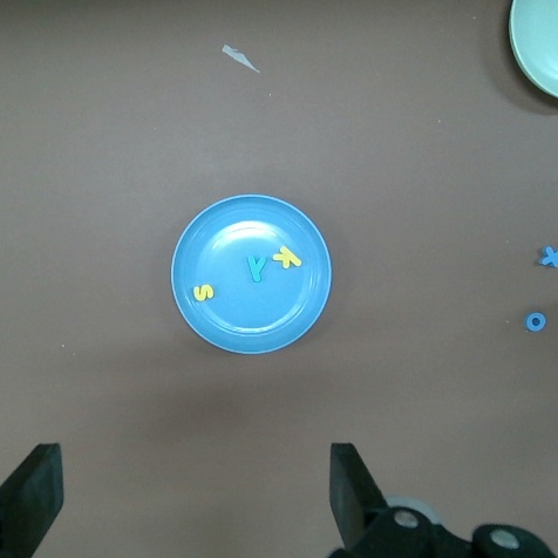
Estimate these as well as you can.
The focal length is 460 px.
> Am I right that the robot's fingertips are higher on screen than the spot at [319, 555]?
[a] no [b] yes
b
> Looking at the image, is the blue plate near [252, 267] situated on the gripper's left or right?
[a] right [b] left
a
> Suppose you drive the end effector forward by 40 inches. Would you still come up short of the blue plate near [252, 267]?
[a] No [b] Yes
a
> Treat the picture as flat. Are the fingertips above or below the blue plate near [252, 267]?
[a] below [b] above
a
